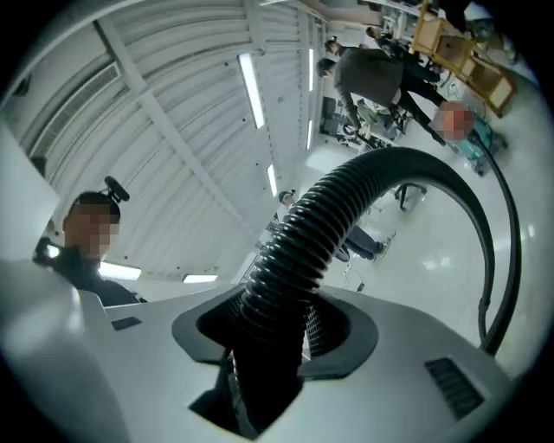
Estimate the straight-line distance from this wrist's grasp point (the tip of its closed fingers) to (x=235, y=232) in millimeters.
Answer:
3743

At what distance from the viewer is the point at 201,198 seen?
2.242 meters

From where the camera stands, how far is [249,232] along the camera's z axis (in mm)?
4504

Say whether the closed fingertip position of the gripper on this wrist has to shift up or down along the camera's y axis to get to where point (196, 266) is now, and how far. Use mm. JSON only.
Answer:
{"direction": "down", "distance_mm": 1072}

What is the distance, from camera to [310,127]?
3980 mm

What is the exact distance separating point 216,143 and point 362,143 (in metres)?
3.000

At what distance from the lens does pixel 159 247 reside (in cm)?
180.4

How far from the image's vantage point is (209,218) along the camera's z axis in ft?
8.567

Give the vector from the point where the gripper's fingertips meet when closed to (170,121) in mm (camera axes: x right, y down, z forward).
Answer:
(-1161, -1157, 929)

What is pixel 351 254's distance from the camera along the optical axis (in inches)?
101.36

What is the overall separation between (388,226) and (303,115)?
4.556 metres

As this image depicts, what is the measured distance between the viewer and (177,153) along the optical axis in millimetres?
1482

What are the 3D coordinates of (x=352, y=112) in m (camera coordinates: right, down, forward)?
(0.814, -1.099, 1.008)

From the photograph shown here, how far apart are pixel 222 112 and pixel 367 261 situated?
11.016 ft

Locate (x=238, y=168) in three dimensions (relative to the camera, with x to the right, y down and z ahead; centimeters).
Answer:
(-77.9, -113.0, 274.0)

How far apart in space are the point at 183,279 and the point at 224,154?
253.1 centimetres

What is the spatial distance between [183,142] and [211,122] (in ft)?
2.278

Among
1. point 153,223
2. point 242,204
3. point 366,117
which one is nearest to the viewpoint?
point 153,223

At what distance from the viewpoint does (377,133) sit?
2034 millimetres

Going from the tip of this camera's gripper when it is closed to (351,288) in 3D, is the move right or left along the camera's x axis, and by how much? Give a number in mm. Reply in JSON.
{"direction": "right", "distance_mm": 1265}

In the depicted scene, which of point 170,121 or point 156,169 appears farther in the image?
point 156,169

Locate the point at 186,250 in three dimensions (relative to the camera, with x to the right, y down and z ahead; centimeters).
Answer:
(-179.3, 64.2, 237.5)

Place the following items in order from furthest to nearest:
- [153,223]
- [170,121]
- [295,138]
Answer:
[295,138], [153,223], [170,121]

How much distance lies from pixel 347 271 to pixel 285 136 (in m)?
4.043

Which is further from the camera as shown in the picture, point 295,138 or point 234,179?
point 295,138

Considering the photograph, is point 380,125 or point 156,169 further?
point 380,125

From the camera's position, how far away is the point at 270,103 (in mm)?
2361
